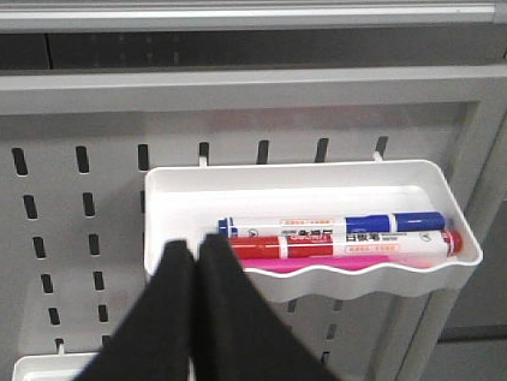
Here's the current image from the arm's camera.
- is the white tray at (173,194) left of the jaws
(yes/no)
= Yes
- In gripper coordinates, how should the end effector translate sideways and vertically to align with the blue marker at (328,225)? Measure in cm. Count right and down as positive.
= [8.2, 12.0]
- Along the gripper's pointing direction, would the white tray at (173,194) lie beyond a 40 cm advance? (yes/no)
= No
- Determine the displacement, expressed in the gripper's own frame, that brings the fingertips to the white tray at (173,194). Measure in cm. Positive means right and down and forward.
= [-1.5, 10.9, 24.5]
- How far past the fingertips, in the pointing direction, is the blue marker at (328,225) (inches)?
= 8.7
